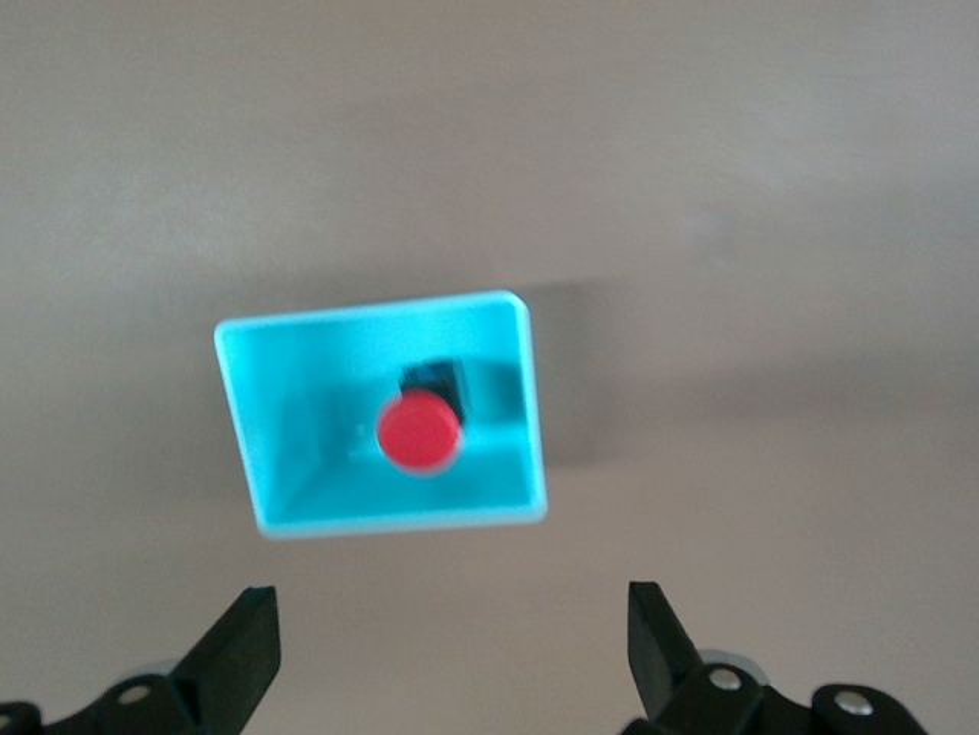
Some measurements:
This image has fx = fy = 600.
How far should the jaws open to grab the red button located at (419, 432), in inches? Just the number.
1.6
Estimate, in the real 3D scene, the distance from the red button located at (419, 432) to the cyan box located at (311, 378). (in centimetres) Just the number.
10.1
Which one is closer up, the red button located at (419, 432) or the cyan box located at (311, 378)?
red button
